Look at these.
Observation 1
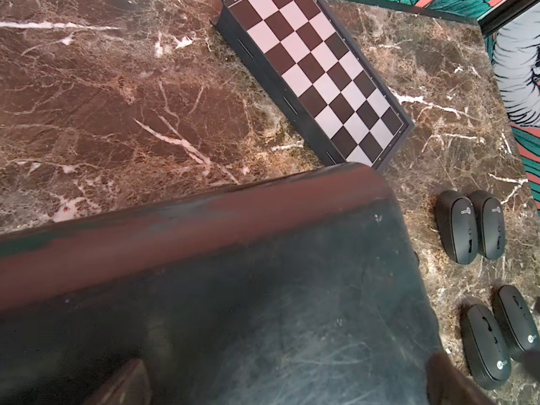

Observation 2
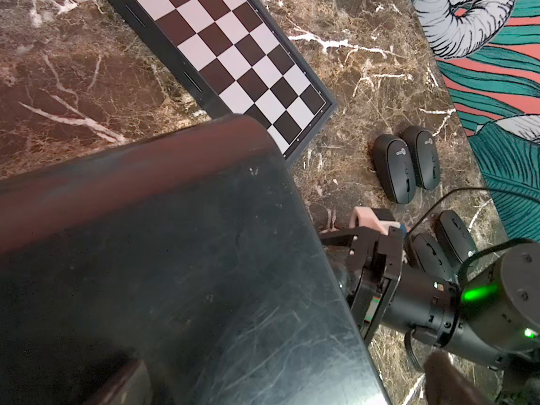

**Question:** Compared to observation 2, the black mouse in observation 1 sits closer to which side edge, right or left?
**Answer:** Right.

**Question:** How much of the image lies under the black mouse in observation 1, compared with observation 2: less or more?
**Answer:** Less.

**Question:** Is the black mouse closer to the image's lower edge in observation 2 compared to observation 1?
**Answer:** No.

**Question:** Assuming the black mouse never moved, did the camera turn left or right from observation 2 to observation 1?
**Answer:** Left.

